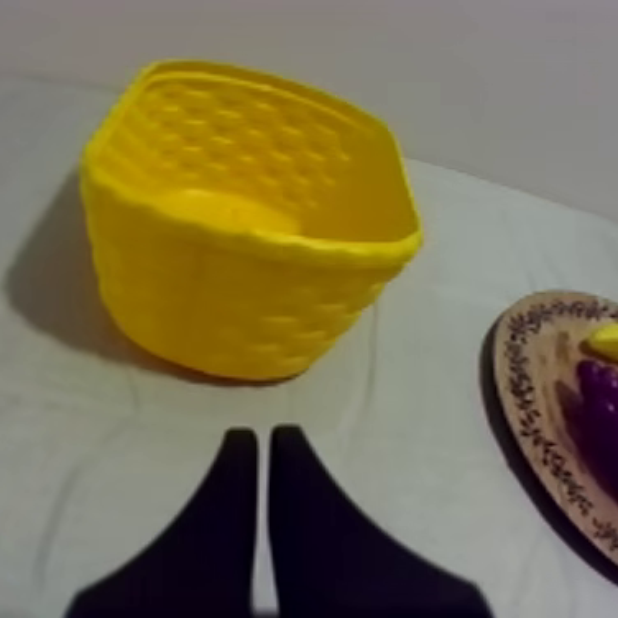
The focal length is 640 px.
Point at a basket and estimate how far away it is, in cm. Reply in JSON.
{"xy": [304, 216], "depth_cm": 51.7}
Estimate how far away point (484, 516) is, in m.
0.350
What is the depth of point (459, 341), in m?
0.474
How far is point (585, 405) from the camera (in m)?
0.414
